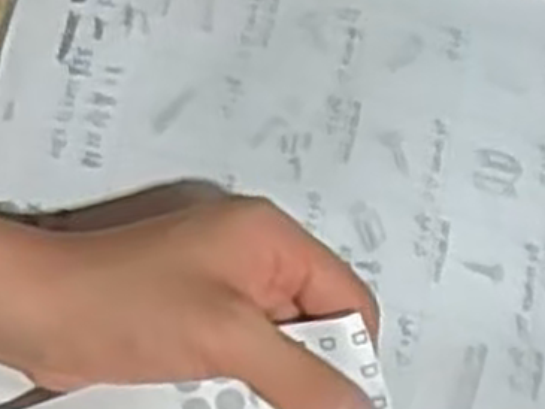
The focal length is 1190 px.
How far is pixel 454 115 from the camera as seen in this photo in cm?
48.5

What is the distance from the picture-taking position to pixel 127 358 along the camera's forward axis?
0.39m

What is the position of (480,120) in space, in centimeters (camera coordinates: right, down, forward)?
(8.3, -3.4, 48.5)

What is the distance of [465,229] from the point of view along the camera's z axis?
470mm

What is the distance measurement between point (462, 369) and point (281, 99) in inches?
4.97

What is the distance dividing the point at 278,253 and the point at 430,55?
0.438 feet

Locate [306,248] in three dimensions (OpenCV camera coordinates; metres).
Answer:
(0.011, 0.015, 0.411)

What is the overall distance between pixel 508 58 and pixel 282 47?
0.304ft

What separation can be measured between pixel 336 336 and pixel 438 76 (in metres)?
0.13

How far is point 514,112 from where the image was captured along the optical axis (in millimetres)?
488

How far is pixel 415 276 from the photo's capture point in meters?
0.46

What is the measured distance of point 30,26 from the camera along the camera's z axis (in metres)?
0.48

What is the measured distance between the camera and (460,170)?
47.8cm

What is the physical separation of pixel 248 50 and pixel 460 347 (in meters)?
0.14

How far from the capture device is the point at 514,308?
1.518 feet

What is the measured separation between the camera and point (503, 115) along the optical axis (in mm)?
486

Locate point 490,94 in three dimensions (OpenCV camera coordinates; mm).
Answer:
(88, -45, 490)
